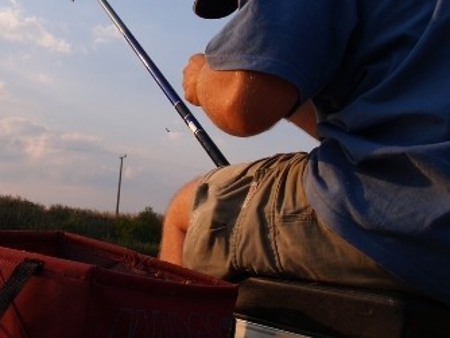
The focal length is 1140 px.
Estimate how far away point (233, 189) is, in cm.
192.0
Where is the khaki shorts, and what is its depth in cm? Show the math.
Pixel: (270, 229)
Endpoints: (194, 199), (404, 286)
Size in pixels = √((404 - 194)² + (286 - 199)²) = 227 px
Physical size ≈ 36.1 cm
Distance = focal length · physical size / size in pixels = 1140 · 36.1 / 227 = 181.3 cm
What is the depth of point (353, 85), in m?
1.776
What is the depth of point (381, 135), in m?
1.685
